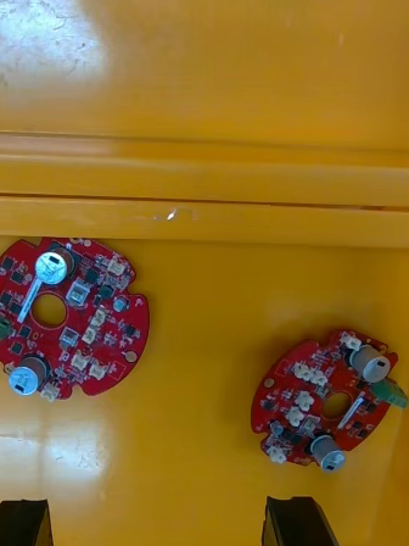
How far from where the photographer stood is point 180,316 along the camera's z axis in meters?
0.267

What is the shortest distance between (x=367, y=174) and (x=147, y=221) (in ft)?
0.283

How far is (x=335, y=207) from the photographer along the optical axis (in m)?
0.195

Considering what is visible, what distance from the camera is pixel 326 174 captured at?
7.45 inches

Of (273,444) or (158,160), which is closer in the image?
(158,160)

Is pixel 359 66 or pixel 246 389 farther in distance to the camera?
pixel 246 389

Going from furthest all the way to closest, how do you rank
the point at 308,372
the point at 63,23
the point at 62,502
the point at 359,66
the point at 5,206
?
the point at 62,502, the point at 308,372, the point at 359,66, the point at 63,23, the point at 5,206

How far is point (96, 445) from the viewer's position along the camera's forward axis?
0.285 m

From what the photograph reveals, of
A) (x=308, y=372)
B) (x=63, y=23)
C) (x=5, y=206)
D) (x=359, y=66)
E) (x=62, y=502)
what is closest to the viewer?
(x=5, y=206)

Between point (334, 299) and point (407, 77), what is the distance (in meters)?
0.118

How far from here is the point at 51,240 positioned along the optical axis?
238 millimetres

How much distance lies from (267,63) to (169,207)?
101mm

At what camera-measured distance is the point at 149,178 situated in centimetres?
18.1

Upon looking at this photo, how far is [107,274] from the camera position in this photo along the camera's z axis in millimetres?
242

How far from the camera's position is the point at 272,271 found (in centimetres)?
26.6

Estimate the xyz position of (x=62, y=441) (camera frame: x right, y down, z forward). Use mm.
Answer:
(-86, 103, 281)

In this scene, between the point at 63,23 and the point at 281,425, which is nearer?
the point at 63,23

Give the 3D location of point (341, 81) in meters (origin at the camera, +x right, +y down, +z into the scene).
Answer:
(0.067, -0.094, 0.243)

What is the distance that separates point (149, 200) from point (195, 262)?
0.080m

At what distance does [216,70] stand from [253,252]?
93 millimetres

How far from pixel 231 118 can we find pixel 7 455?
233 mm

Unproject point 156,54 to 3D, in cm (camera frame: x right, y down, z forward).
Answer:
(-2.3, -10.3, 22.7)

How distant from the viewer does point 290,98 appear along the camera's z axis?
242 millimetres
